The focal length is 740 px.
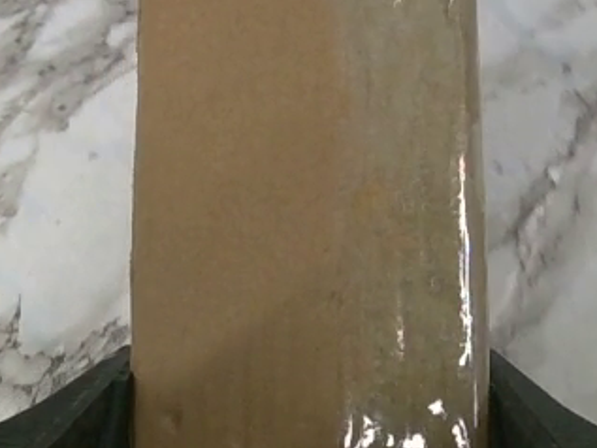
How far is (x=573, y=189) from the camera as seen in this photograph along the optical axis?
296 mm

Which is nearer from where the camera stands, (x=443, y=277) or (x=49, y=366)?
(x=443, y=277)

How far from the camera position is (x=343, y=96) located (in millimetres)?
129

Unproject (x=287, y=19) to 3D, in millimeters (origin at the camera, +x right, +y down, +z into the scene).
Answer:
(-2, -36, 134)

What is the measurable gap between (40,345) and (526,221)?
0.714ft

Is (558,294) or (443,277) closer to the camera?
(443,277)

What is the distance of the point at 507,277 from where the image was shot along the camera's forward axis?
0.294 metres

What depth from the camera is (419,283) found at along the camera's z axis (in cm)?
12.0

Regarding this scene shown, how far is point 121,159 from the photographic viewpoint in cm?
34.3

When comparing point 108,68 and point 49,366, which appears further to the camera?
point 108,68

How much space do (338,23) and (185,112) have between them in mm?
31

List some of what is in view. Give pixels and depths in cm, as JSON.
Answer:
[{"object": "box", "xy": [300, 245], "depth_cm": 12.4}]

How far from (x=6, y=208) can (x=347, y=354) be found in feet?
0.896

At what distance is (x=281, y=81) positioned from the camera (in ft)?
0.431

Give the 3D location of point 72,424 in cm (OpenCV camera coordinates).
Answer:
(-3.1, 2.8, 10.1)

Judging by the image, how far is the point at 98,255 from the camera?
335 mm

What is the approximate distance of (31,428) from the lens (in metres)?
0.099
